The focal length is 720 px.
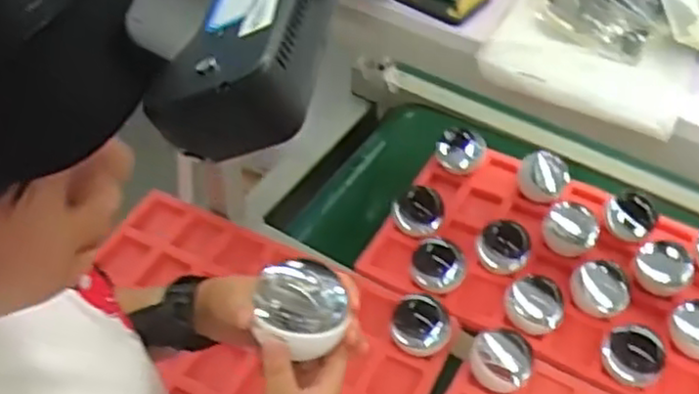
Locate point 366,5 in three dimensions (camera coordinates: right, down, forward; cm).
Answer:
(1.6, -18.6, 69.7)

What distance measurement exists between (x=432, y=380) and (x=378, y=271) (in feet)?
0.652

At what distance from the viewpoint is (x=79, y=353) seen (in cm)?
46.5

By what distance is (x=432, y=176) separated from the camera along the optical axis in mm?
1143

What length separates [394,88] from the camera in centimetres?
127.8

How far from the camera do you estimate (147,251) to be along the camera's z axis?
98.7cm

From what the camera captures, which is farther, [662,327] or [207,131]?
[662,327]

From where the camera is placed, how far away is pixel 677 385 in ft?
2.907

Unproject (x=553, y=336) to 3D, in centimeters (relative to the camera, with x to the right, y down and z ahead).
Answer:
(26.8, 18.3, 93.6)

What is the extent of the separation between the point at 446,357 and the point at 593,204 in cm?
38.9

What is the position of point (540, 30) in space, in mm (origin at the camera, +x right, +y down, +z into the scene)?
(172, -150, 643)

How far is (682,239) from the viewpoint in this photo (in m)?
1.023

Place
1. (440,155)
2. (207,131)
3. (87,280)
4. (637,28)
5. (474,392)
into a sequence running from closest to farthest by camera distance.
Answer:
(207,131)
(87,280)
(637,28)
(474,392)
(440,155)

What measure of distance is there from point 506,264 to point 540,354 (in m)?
0.130

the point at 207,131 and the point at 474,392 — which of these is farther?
the point at 474,392

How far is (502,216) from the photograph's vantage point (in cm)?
109.3

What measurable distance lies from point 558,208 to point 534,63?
462mm

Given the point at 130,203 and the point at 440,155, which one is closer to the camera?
the point at 130,203

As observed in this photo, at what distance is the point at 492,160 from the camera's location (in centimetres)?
116.6

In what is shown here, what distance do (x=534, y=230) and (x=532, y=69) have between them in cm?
48.1

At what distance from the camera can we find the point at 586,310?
38.23 inches

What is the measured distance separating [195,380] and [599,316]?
0.537 metres

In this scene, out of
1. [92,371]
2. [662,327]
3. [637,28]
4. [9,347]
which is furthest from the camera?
[662,327]
